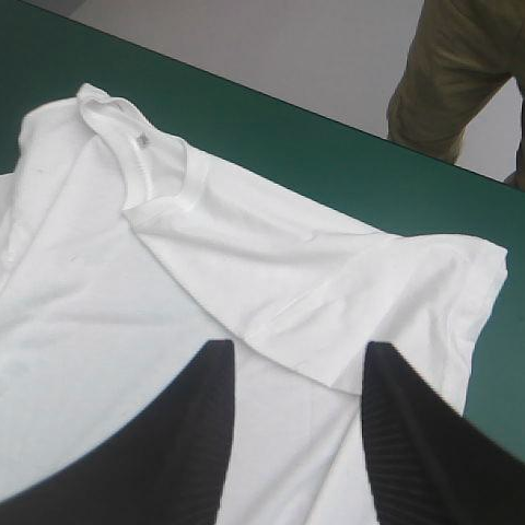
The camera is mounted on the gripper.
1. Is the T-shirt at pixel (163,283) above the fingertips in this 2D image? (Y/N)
Y.
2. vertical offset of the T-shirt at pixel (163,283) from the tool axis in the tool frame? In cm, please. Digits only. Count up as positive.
-15.3
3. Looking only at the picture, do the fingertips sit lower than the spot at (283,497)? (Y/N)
N.
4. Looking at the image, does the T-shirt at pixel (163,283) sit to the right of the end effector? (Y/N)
N.
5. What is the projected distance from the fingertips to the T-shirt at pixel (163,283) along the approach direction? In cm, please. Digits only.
36.8
